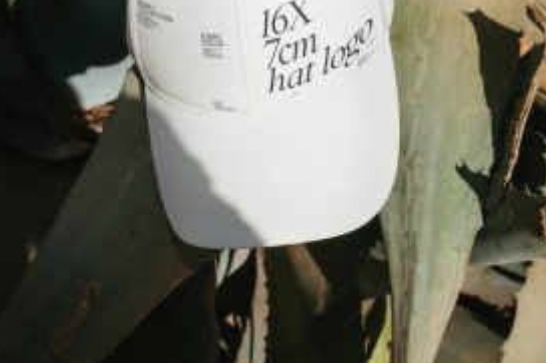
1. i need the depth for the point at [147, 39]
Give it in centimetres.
127 centimeters.
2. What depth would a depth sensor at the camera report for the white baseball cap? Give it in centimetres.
125 centimeters.
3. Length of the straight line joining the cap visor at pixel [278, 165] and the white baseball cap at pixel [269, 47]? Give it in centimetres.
9 centimeters.
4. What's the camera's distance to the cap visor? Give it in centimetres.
129 centimeters.
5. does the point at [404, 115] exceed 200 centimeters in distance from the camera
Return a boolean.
False
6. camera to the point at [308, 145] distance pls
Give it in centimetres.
129 centimeters.
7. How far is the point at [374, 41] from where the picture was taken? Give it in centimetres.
130 centimeters.
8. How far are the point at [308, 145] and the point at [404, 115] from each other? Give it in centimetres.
9 centimeters.
